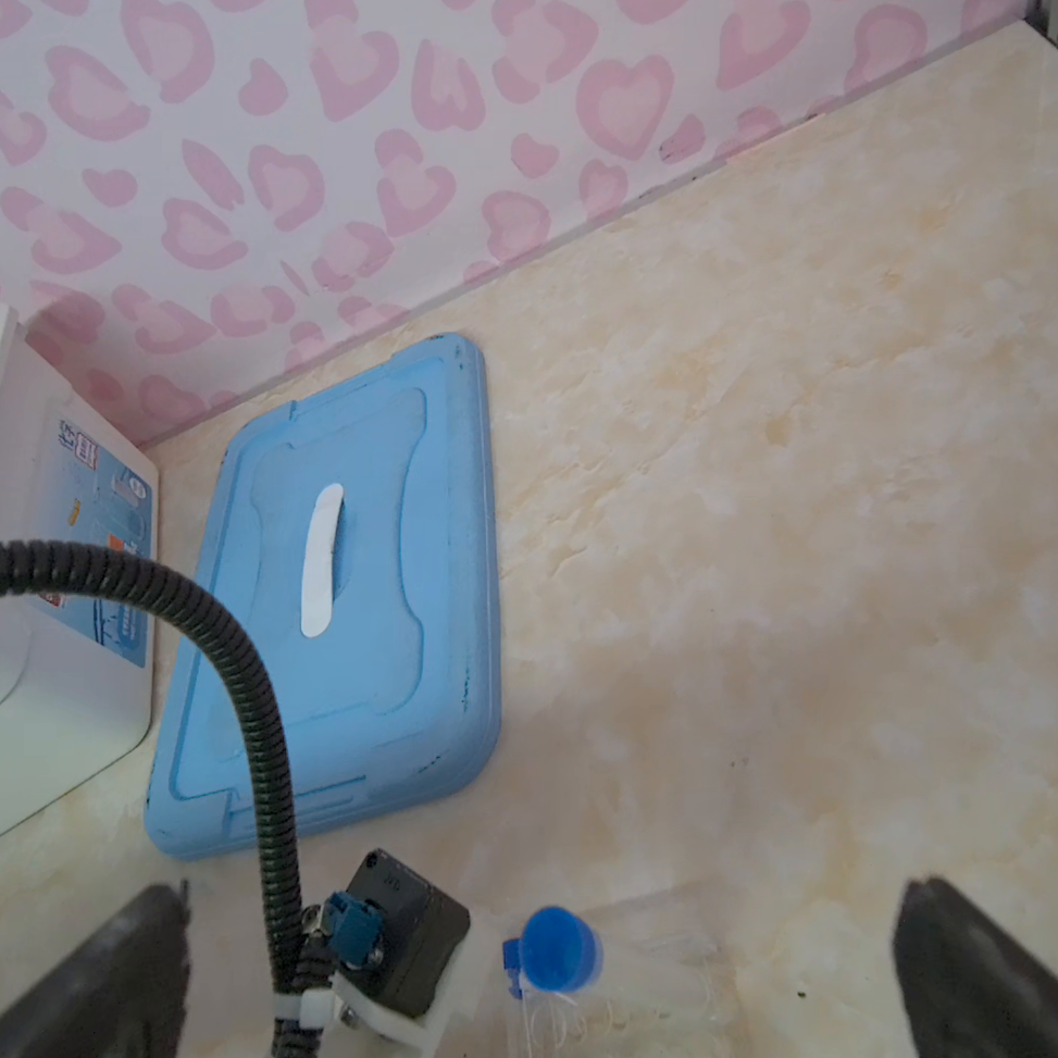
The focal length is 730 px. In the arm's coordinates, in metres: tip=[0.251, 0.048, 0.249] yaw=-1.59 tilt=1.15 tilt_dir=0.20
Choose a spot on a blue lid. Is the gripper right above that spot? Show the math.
Blue lid: pixel (562, 955)
Where the gripper would land: (813, 1022)
Offset right in the picture ≈ -0.032 m
Offset up in the picture ≈ 0.006 m
Picture right, in the arm's axes = (cos(yaw), sin(yaw)) = (cos(-1.59), sin(-1.59)) = (-0.019, -1.000)
Picture up, in the arm's axes = (-sin(yaw), cos(yaw)) = (1.000, -0.019)
Move = offset right · picture right + offset up · picture up = -0.032 · (-0.019, -1.000) + 0.006 · (1.000, -0.019) = (0.007, 0.032) m
Goal = tip + move = (0.251, 0.048) + (0.007, 0.032) = (0.258, 0.080) m
Length of the move = √(0.007² + 0.032²) = 0.033 m
Lined up (within 0.02 m)? 0.033 ≥ 0.02, so no
